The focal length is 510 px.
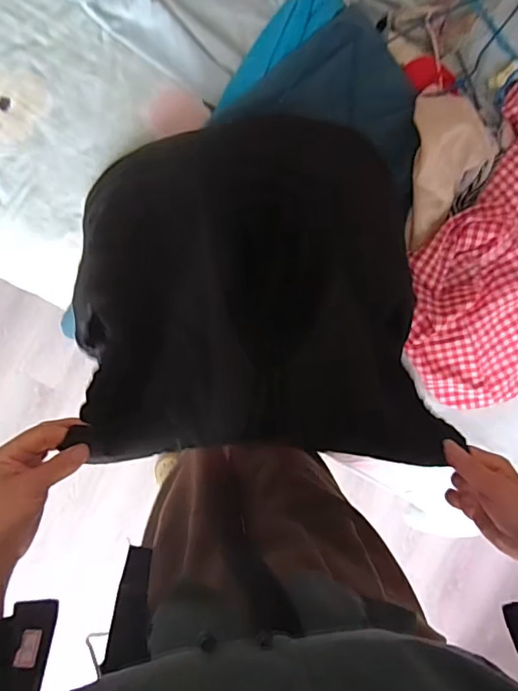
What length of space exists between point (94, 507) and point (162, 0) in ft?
3.449

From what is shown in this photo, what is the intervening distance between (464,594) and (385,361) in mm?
1018

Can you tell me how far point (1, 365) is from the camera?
1188 mm

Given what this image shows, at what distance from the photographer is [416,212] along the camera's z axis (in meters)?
0.827

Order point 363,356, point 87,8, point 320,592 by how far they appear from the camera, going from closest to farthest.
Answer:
point 320,592 → point 363,356 → point 87,8

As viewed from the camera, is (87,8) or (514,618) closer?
(514,618)

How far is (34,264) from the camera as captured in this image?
814 millimetres

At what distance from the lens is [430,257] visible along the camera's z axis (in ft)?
2.672

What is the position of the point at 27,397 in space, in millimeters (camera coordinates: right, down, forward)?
(-550, 122, 1212)

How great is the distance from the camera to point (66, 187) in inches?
32.14

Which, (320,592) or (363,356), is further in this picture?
(363,356)

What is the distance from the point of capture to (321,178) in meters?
0.664

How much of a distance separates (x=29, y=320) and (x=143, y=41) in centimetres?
67.9

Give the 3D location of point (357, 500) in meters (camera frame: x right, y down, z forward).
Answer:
(0.243, 0.380, 1.285)

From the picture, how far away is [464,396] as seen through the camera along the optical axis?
34.15 inches

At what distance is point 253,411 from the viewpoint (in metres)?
0.514

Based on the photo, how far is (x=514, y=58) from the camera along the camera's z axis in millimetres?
858

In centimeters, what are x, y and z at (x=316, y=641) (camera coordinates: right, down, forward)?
(3.1, 16.2, 29.2)

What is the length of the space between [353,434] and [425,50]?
0.691m

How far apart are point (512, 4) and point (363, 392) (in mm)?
765

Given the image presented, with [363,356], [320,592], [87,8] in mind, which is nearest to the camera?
[320,592]

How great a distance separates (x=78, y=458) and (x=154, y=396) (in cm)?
9.1

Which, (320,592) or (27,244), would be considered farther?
(27,244)
